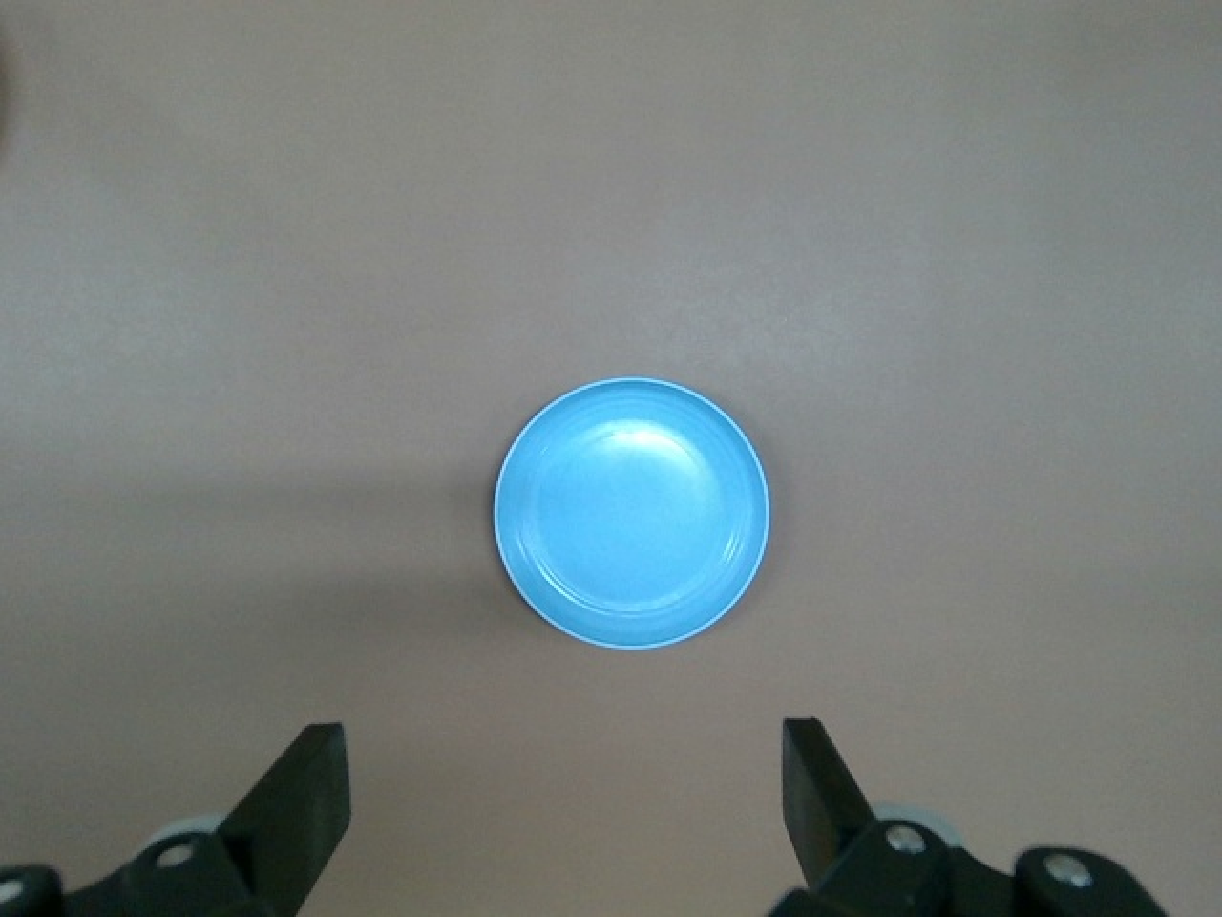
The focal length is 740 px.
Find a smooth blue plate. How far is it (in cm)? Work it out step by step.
Location: (634, 514)
Opposite edges: (493, 513), (770, 513)
Size in the image = 770 - 493 = 277 px
Physical size ~ 19.8 cm
Distance = focal length * physical size / size in the image = 740 * 19.8 / 277 = 52.9 cm
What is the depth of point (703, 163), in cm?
52.7
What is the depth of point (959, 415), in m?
0.54
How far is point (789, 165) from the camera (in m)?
0.53
